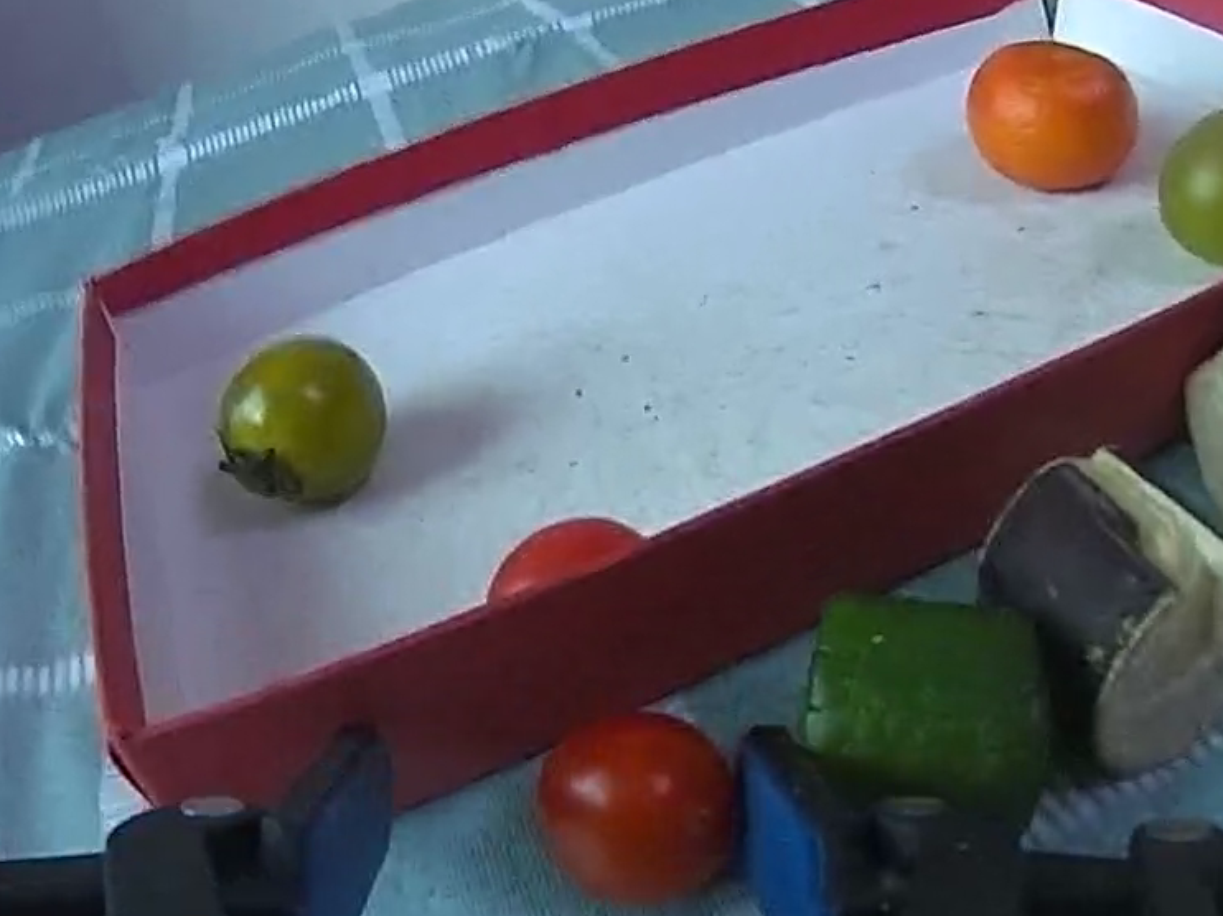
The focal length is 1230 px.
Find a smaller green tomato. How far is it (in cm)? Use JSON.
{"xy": [307, 404], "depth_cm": 23.6}
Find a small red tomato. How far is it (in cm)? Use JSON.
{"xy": [637, 791], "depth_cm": 13.8}
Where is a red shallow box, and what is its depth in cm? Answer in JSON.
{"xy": [729, 292], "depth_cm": 28.3}
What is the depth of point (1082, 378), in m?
0.180
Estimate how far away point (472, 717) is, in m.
0.172
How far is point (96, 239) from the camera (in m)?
0.432
